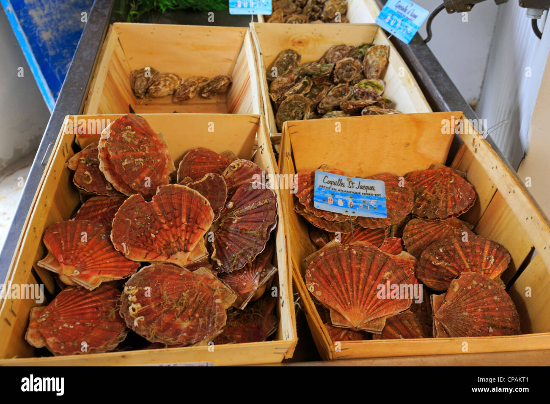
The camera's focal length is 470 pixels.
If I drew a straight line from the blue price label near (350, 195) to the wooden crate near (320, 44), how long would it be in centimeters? 39.7
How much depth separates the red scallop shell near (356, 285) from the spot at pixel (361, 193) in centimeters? 8.7
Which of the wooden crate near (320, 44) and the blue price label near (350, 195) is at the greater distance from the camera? wooden crate
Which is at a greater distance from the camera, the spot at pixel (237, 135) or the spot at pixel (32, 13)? spot at pixel (32, 13)
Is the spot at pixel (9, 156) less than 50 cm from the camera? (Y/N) N.
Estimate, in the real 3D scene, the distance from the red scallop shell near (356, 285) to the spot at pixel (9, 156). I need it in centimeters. 85.2
